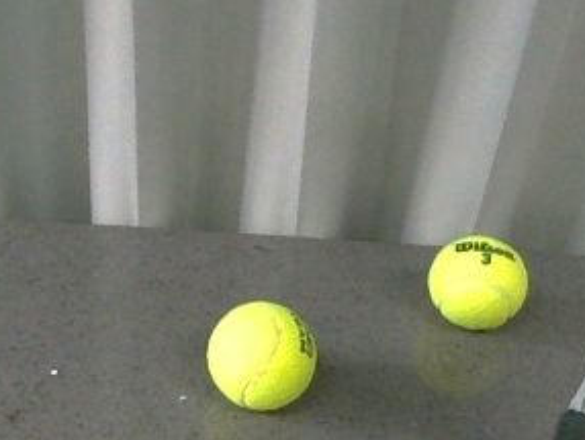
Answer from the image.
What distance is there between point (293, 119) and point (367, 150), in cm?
Approximately 7.4 cm.
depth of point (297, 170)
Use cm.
Approximately 68.5 cm.
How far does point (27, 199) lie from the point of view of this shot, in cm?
Approximately 71.5 cm.
